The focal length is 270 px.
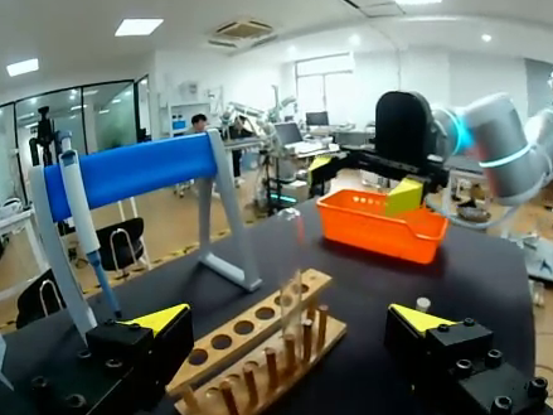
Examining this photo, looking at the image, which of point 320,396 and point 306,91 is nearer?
point 320,396

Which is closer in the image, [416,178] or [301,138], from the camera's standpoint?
[416,178]

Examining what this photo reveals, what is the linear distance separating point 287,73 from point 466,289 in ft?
21.841

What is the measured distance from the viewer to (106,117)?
15.105 ft

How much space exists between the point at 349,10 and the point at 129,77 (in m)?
4.524

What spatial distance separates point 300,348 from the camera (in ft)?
0.973

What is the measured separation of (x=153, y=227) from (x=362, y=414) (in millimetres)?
2921

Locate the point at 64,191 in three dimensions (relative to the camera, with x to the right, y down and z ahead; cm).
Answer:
(-25.4, -2.0, 24.7)

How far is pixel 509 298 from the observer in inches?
12.99

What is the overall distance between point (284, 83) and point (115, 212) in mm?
4817

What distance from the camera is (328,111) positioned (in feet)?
19.099

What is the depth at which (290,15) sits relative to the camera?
316.0 cm

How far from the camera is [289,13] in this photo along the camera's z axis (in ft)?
10.058

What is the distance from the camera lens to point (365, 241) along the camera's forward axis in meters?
0.556

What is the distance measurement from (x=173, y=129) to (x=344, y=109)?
143.06 inches

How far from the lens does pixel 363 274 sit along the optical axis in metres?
0.476

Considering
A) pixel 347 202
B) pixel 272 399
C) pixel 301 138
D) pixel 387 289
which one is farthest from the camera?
pixel 301 138

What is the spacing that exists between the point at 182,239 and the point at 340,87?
4.831 meters

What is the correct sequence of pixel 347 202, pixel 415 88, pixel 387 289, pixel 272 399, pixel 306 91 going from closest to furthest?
1. pixel 272 399
2. pixel 387 289
3. pixel 347 202
4. pixel 415 88
5. pixel 306 91

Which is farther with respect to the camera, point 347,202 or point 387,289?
point 347,202

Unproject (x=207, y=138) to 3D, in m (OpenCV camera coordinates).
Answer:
(-0.111, -0.110, 0.408)

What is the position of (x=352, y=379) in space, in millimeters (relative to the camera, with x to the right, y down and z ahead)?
(89, 206, 264)

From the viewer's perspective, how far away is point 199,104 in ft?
15.024
